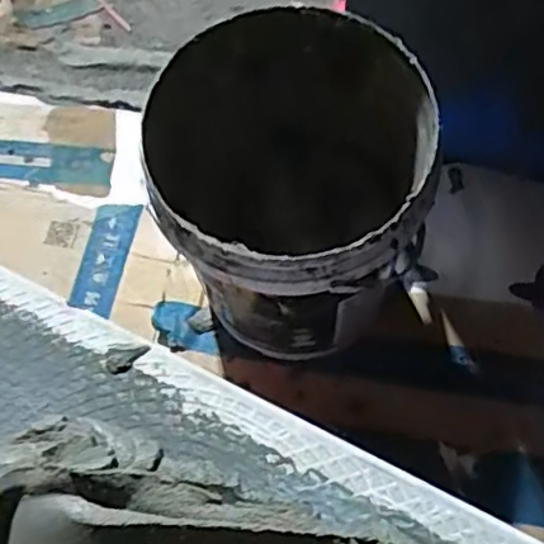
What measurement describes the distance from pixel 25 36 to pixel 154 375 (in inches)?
35.10

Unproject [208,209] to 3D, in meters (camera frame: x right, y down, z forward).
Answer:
(-0.083, -0.079, 0.950)

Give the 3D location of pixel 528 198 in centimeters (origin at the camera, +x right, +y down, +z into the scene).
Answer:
(39.5, -11.1, 110.8)

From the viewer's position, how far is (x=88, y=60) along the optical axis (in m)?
1.268

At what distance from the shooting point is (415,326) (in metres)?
1.016

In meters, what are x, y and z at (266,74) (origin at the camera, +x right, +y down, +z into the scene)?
(-0.005, -0.218, 0.820)

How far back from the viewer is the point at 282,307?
2.638 ft

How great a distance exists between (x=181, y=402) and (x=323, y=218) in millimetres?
388

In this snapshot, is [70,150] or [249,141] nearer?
[249,141]

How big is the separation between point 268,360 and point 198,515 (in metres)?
0.443

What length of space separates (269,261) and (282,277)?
0.086ft

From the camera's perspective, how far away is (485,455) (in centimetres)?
92.7

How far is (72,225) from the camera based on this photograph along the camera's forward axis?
1.133 meters

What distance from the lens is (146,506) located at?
58.3 cm

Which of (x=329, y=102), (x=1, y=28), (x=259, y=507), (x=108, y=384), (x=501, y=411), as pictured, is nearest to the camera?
(x=259, y=507)

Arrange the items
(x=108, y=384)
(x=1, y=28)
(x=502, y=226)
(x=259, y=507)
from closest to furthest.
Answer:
(x=259, y=507) → (x=108, y=384) → (x=502, y=226) → (x=1, y=28)

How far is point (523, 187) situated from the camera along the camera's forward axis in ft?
3.597

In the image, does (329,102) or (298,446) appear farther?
(329,102)

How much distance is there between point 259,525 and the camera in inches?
22.17

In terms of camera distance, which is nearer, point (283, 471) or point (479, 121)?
point (283, 471)

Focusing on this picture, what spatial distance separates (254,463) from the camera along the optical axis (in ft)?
2.015

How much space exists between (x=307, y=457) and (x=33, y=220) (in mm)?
709

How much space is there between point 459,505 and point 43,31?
1.092m
